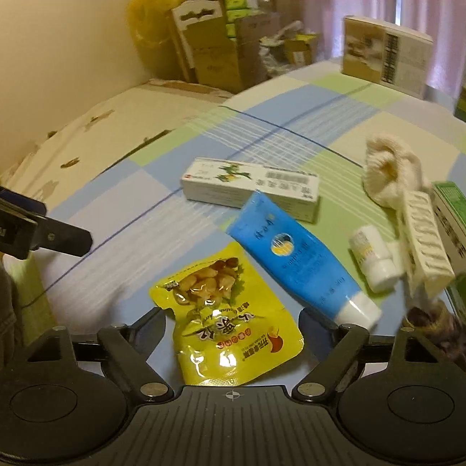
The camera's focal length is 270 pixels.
Question: If the image is split into two equal columns numbered 0 and 1 from the right, which holds the small white bottle at (x=373, y=256), column 0 or column 1?
1) column 1
2) column 0
Answer: 2) column 0

Question: If this image were rotated 180 degrees, on which side of the small white bottle at (x=373, y=256) would the blue tube be, right or left?
1) right
2) left
Answer: 1) right

Question: In top-left-origin pixel coordinates, would checking whether the y of the small white bottle at (x=373, y=256) exceeds the y of the yellow snack pouch return true?
1) no
2) yes
Answer: 1) no

